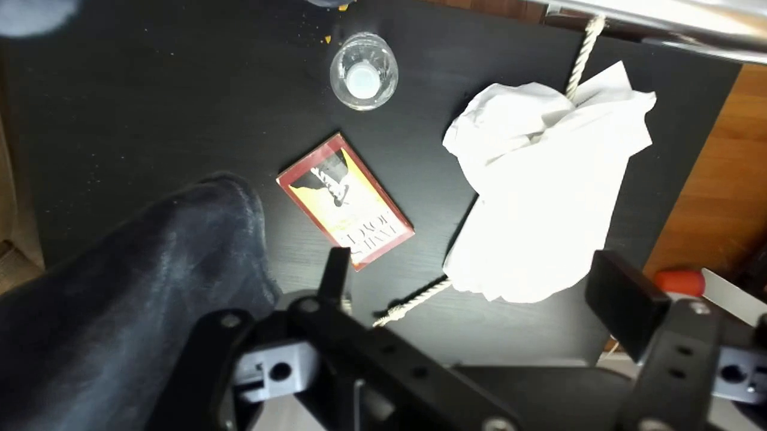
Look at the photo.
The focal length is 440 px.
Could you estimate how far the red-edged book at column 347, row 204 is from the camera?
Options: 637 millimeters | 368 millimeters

637 millimeters

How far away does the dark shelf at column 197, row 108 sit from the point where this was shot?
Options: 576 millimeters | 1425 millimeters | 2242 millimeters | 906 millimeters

576 millimeters

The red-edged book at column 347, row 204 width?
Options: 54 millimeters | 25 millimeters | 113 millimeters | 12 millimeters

113 millimeters

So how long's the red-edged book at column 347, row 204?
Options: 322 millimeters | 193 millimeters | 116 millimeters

193 millimeters

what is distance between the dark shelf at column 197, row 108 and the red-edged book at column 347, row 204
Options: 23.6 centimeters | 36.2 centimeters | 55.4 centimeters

23.6 centimeters

